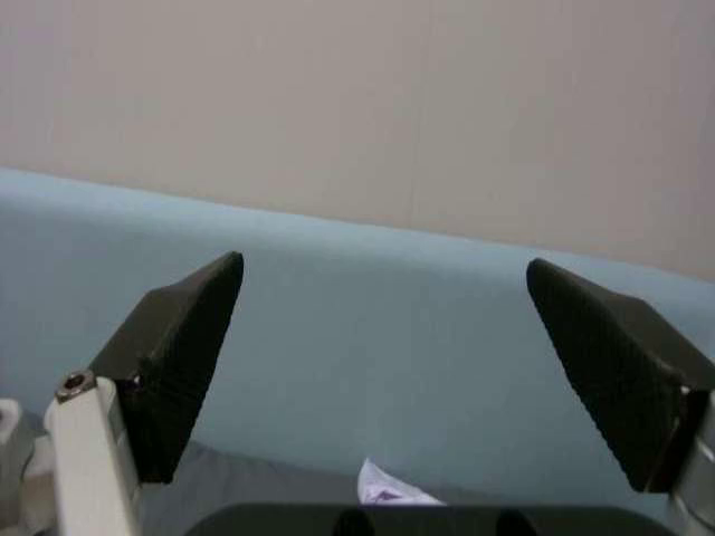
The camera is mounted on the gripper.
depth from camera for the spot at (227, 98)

Roughly 690 mm.

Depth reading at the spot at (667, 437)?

Roughly 75 mm.

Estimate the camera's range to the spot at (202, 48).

Roughly 669 mm.

